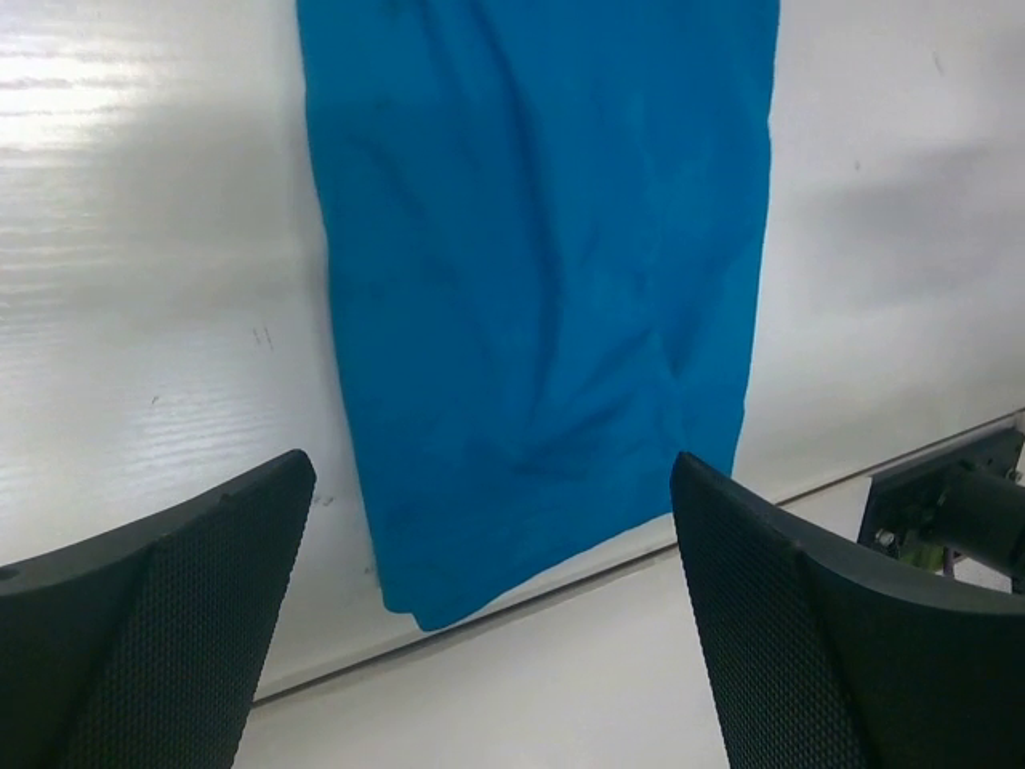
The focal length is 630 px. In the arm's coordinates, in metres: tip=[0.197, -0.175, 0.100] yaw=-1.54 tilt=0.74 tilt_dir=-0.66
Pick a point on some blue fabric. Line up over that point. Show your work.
Blue fabric: pixel (542, 169)
Spot straight below the gripper: (371, 364)
Error right in the image ≈ 0.066 m
Error up in the image ≈ 0.066 m
Image right, in the arm's axes = (cos(yaw), sin(yaw)) = (cos(-1.54), sin(-1.54)) = (0.031, -1.000)
Image up, in the arm's axes = (-sin(yaw), cos(yaw)) = (1.000, 0.031)
Move = error right × image right + error up × image up = 0.066 × (0.031, -1.000) + 0.066 × (1.000, 0.031) = (0.068, -0.064) m
Goal = tip + move = (0.197, -0.175) + (0.068, -0.064) = (0.265, -0.239) m
Length of the move = √(0.068² + (-0.064)²) = 0.093 m
Already lined up (within 0.02 m)? 0.093 ≥ 0.02, so no
